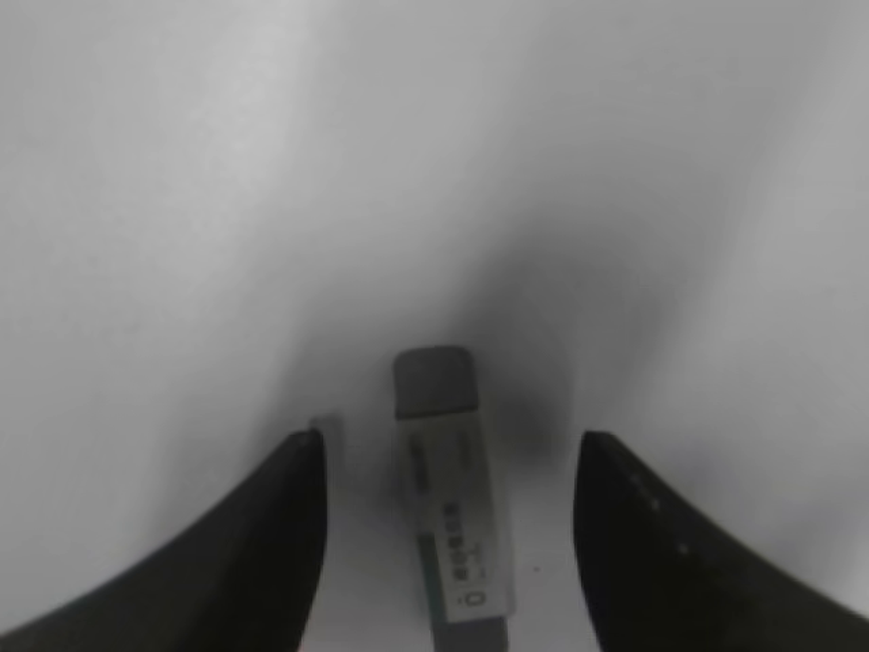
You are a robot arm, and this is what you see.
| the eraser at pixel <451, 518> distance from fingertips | 1 cm |
